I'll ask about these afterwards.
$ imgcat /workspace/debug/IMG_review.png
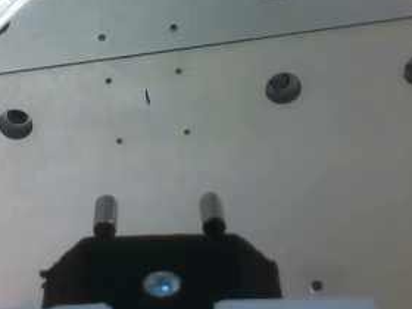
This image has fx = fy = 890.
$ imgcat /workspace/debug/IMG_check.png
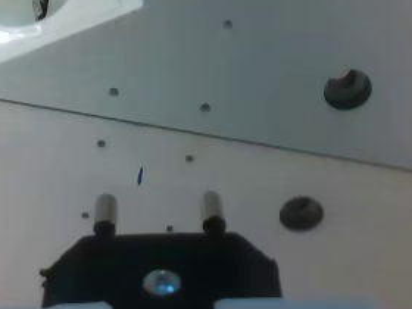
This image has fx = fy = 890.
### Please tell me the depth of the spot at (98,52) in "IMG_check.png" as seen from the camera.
33 centimeters

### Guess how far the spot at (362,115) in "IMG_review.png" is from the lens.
48 centimeters

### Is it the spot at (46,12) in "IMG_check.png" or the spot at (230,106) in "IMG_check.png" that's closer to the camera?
the spot at (46,12) in "IMG_check.png"

